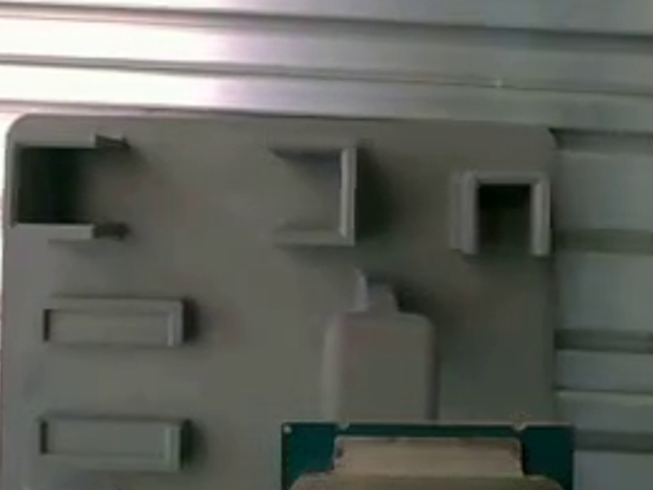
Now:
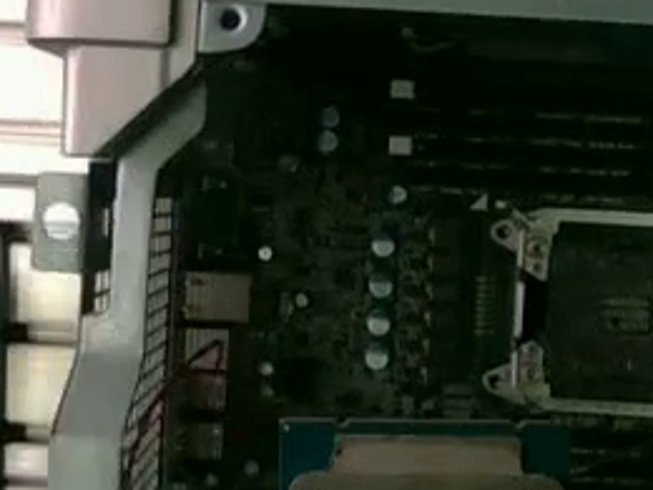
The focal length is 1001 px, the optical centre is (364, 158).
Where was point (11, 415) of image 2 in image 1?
[573, 322]
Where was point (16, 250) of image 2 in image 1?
[573, 155]
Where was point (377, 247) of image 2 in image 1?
out of view
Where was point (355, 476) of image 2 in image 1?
moved
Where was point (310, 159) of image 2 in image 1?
out of view
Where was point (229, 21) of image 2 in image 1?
out of view
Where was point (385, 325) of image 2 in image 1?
out of view
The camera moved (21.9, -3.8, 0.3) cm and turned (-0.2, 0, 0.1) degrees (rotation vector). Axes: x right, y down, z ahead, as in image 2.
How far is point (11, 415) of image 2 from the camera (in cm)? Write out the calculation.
In image 1: (573, 322)
Lens distortion: small
Corrected for the turn = (573, 322) rotated by (0.2, 0, -0.1) degrees = (573, 318)
Disparity in x = 573 − 11 = 562 px
Pixels from centre = 573 − 364 = 209 px
Depth = (focal length × move right − pixels from centre × move ahead) / disparity = (1001 × 21.9 − 209 × 0.3) / 562 = (21921.9 − 62.7) / 562 = 21859.2 / 562 = 38.9 cm
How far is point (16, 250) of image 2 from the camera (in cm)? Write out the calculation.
In image 1: (573, 155)
Lens distortion: small
Corrected for the turn = (573, 155) rotated by (0.2, 0, -0.1) degrees = (573, 151)
Disparity in x = 573 − 16 = 557 px
Pixels from centre = 573 − 364 = 209 px
Depth = (focal length × move right − pixels from centre × move ahead) / disparity = (1001 × 21.9 − 209 × 0.3) / 557 = (21921.9 − 62.7) / 557 = 21859.2 / 557 = 39.2 cm
